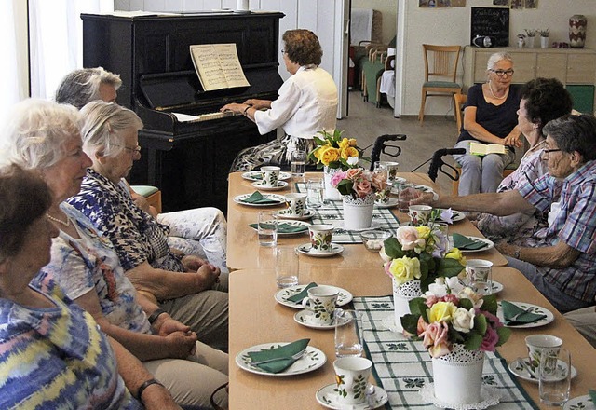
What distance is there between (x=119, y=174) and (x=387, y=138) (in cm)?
239

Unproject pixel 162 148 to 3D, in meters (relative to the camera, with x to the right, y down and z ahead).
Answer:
(-0.81, -0.34, 5.32)

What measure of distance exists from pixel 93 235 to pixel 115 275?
140 millimetres

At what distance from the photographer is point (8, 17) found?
4.46 m

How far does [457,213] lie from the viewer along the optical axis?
3.39 meters

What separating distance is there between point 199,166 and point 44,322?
421cm

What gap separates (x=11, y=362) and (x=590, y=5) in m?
10.9

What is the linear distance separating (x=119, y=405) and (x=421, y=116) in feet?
31.0

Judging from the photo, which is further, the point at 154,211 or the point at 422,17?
the point at 422,17

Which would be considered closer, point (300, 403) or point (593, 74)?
point (300, 403)

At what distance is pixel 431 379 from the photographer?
1880 mm

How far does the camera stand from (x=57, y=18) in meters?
5.46

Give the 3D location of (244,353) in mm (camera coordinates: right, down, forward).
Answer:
(-121, 336, 2016)

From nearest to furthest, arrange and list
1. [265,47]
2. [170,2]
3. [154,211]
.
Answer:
[154,211]
[265,47]
[170,2]

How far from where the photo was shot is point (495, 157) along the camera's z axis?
5.60 metres

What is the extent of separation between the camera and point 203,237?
3914 millimetres

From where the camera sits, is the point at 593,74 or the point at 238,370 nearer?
the point at 238,370

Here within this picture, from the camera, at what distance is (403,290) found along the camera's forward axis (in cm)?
211

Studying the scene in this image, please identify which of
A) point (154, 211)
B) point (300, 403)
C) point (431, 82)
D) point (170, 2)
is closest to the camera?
point (300, 403)

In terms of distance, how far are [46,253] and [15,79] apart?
3.06m

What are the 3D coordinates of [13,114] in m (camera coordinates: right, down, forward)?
(-0.76, -0.24, 2.38)

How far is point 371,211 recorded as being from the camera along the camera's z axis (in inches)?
124

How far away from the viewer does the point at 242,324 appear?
2.21m
